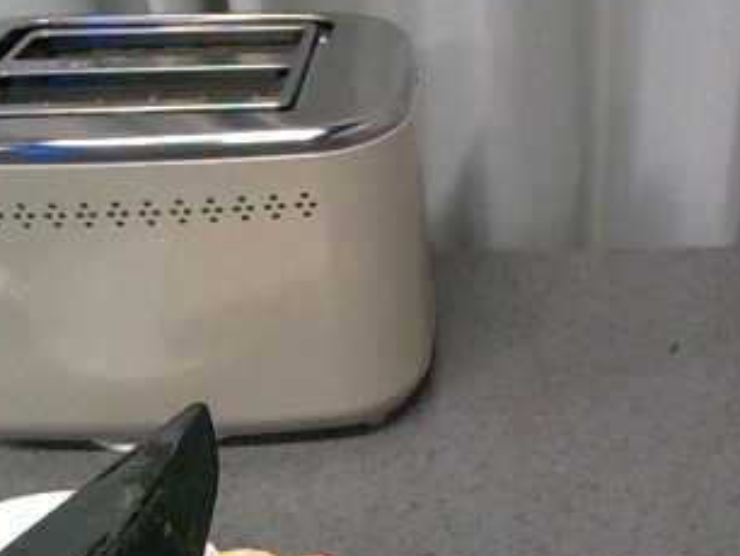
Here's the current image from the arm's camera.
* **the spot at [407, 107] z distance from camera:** 43.5 centimeters
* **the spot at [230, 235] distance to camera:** 43.5 centimeters
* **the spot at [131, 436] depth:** 51.2 centimeters
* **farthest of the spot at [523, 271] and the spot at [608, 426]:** the spot at [523, 271]
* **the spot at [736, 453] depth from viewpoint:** 47.2 centimeters
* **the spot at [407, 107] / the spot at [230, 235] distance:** 9.6 centimeters
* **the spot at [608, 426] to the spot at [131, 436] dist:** 24.3 centimeters
